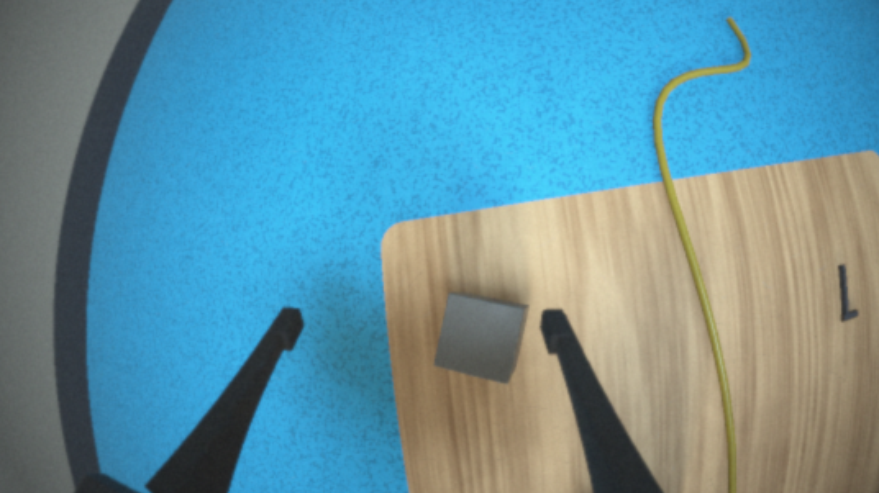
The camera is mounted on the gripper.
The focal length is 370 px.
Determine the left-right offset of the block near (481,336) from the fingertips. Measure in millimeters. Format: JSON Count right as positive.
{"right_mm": 26}
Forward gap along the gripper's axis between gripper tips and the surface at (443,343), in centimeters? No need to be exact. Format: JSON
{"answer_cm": 2}
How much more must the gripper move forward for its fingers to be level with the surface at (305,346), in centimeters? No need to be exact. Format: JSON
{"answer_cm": 6}
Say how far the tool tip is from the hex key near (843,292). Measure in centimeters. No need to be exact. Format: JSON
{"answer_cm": 25}
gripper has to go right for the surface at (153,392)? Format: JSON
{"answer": false}
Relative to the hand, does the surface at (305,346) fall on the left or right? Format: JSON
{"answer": "left"}
